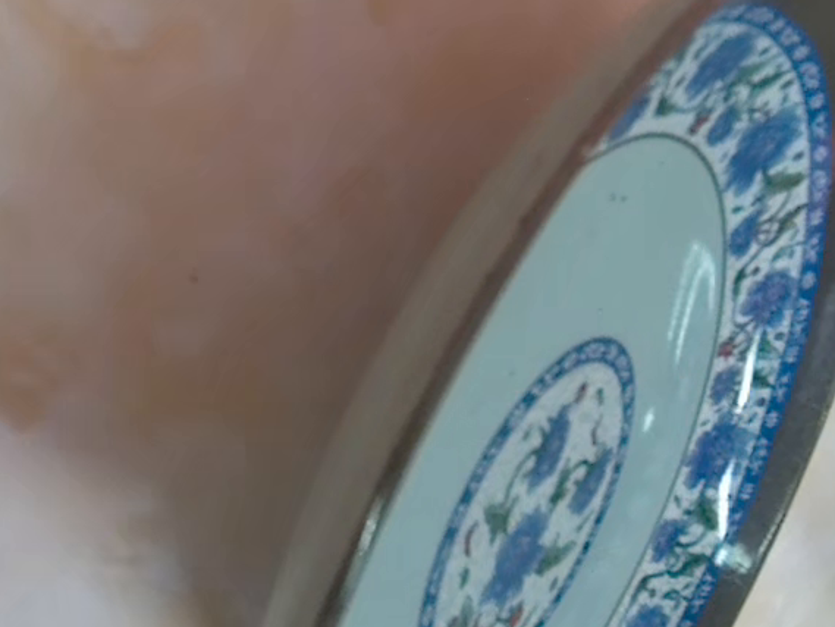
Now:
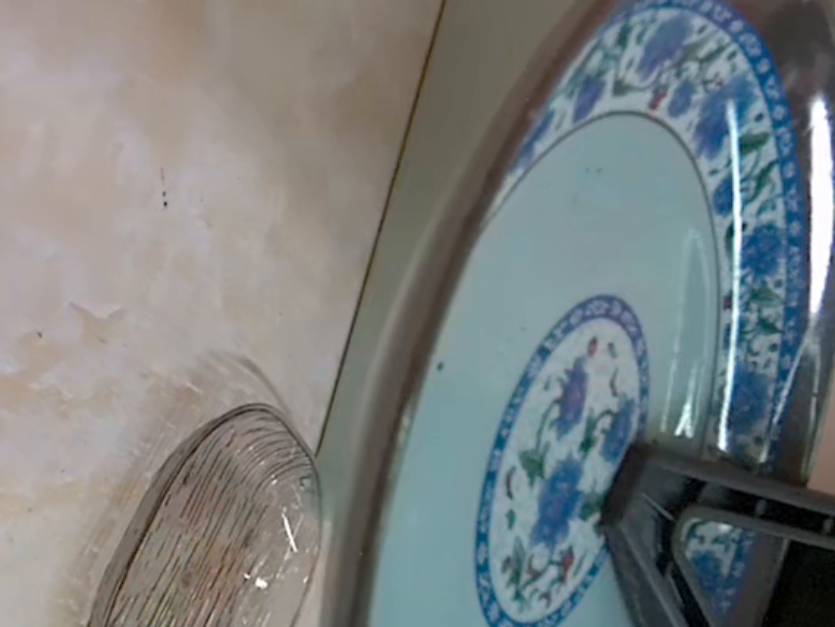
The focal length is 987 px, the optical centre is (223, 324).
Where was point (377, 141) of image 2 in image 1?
out of view
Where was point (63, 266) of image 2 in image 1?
out of view
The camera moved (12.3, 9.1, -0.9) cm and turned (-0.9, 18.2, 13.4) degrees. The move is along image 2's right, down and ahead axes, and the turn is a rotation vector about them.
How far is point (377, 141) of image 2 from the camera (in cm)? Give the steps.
Match in image 1: out of view, so can't triangulate
Depth ≈ 46.7 cm
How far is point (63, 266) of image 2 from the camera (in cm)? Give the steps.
Match in image 1: out of view, so can't triangulate
Depth ≈ 31.7 cm
